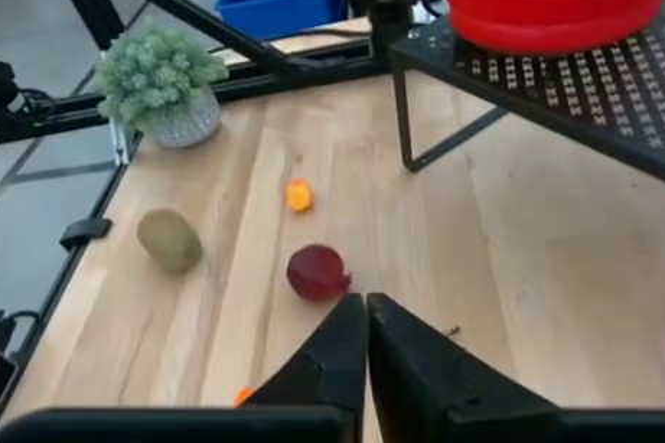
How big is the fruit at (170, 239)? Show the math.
Physical size ≈ 6.8 cm
Opposite edges: (145, 215), (194, 263)
Size in the image = sqrt((194 - 145)^2 + (263 - 215)^2) = 69 px
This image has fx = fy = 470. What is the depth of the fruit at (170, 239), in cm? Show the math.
Depth = focal length * physical size / size in the image = 470 * 6.8 / 69 = 46.3 cm
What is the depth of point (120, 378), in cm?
39.5
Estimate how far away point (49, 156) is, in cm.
250.0
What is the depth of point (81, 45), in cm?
332.6
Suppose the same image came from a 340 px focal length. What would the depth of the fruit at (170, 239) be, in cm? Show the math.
Depth = focal length * physical size / size in the image = 340 * 6.8 / 69 = 33.5 cm
